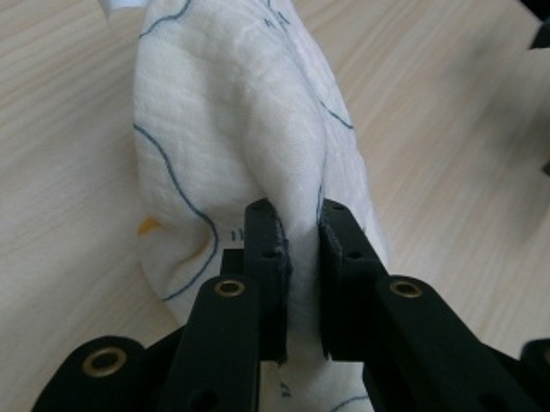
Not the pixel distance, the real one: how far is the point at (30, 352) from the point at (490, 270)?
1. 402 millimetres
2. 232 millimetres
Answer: 2.
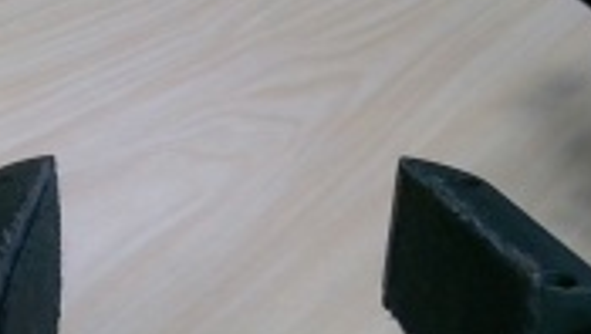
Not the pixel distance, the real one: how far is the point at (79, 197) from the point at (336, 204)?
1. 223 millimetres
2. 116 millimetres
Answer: 2.
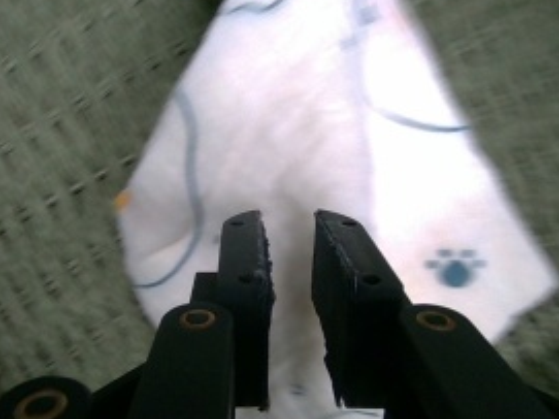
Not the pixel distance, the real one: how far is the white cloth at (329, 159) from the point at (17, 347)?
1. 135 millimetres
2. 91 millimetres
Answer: 1.
